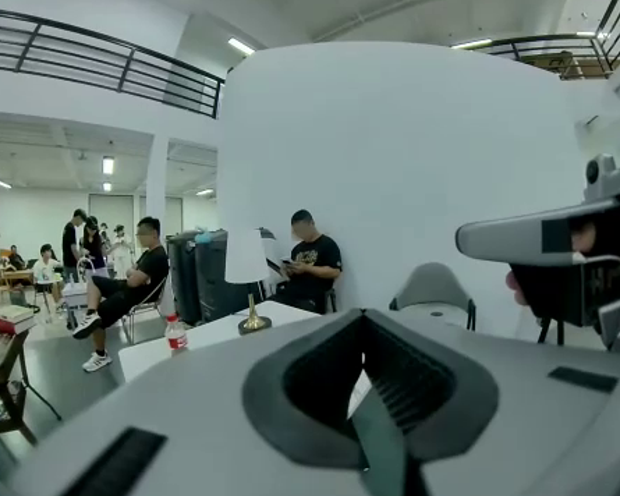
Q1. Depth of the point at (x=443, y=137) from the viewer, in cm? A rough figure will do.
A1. 109 cm

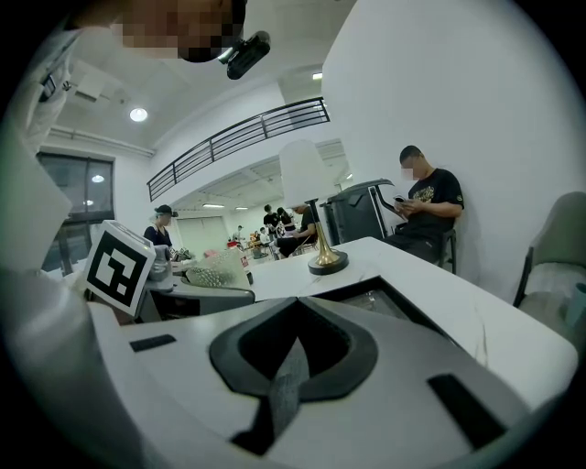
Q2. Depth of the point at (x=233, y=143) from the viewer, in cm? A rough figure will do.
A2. 300 cm

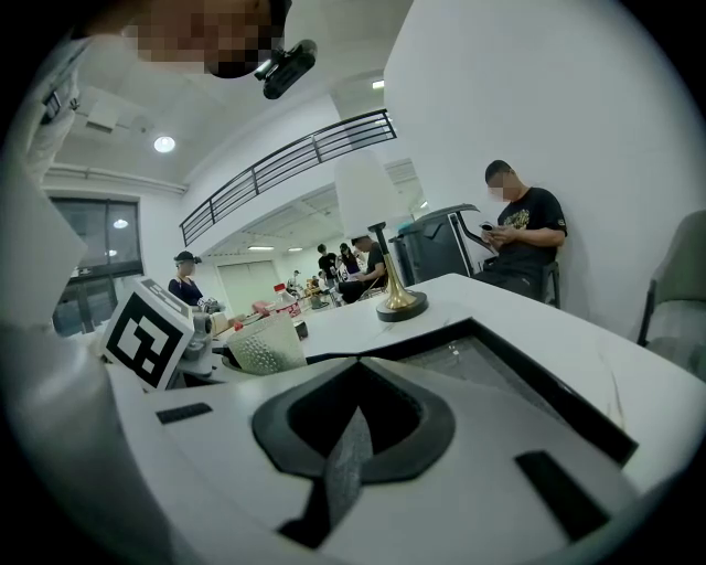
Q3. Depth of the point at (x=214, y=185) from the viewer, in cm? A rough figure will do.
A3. 332 cm

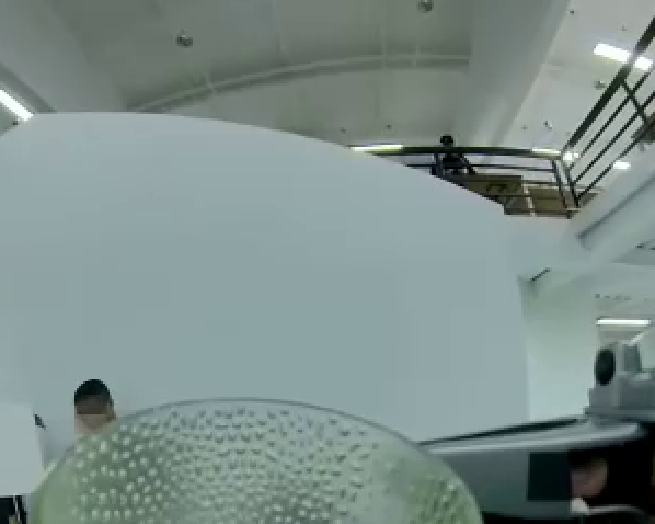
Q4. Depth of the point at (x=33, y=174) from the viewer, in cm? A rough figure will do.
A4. 208 cm

